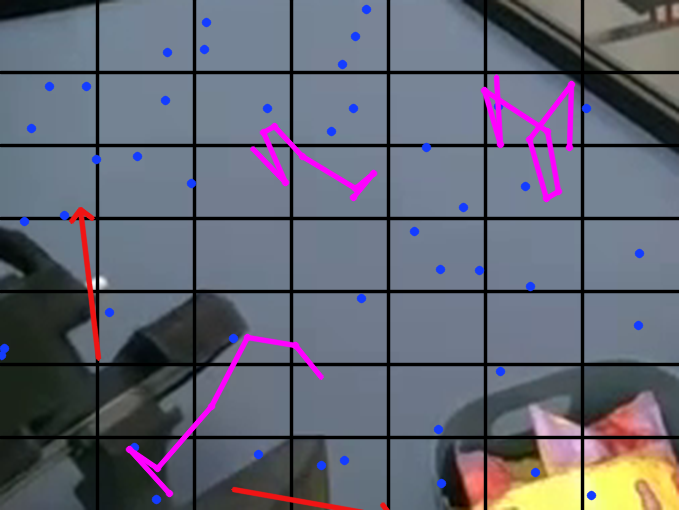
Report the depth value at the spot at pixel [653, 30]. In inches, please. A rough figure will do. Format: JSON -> {"result_in": 98}
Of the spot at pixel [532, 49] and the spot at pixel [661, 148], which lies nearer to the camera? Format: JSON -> {"result": "spot at pixel [661, 148]"}
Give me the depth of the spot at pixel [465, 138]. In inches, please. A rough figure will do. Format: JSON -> {"result_in": 21}
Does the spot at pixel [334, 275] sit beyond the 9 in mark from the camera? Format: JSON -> {"result": true}
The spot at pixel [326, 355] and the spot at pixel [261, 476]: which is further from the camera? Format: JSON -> {"result": "spot at pixel [326, 355]"}
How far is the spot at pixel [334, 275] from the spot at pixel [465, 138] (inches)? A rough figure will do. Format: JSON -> {"result_in": 6}
